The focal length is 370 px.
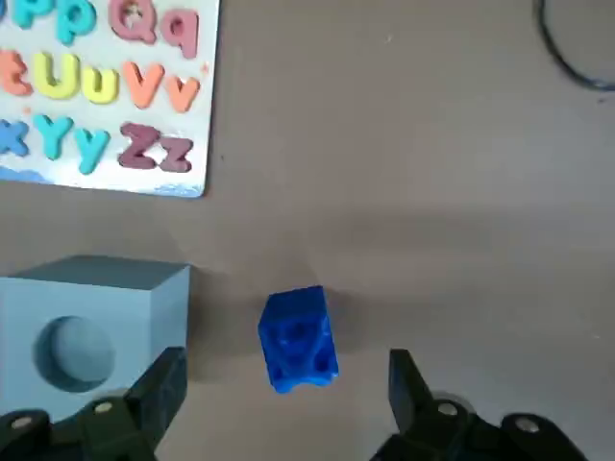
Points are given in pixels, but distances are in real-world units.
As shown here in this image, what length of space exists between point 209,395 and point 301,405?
3.08 inches

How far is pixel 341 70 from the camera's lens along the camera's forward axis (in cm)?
28.4

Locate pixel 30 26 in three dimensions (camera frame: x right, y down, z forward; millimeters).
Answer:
(-205, -154, 273)

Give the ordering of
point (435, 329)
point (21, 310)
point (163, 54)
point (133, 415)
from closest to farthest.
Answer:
1. point (133, 415)
2. point (21, 310)
3. point (163, 54)
4. point (435, 329)

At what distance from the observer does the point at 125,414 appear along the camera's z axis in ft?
0.316

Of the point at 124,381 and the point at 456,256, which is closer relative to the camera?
the point at 124,381

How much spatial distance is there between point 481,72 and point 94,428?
32.2cm

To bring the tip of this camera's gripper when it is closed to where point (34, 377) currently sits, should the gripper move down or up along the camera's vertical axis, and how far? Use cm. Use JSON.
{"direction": "down", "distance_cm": 3.7}

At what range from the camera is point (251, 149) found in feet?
0.950

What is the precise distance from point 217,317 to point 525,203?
26.6cm

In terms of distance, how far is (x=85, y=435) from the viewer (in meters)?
0.088

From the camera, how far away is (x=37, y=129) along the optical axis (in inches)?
11.08

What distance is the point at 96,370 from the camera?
0.239 m

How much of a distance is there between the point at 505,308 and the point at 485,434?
0.246 m

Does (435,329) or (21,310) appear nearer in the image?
(21,310)

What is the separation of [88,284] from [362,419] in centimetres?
23.9

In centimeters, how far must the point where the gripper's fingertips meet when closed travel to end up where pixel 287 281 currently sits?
14.7

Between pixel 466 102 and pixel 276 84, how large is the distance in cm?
14.8

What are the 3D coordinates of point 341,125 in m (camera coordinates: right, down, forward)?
(0.025, -0.086, 0.289)

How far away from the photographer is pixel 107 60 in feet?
0.907

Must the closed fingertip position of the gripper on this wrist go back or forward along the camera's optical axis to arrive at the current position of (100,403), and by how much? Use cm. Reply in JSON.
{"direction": "back", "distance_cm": 5.7}

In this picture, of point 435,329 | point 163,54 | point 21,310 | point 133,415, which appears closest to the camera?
point 133,415

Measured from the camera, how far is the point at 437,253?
0.993 feet

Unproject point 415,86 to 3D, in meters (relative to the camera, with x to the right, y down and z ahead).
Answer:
(0.082, -0.115, 0.287)

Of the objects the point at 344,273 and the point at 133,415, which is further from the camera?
the point at 344,273

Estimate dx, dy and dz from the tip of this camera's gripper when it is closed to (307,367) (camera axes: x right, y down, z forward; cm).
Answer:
(0.7, 2.8, 6.5)

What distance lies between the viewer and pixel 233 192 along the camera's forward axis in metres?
0.293
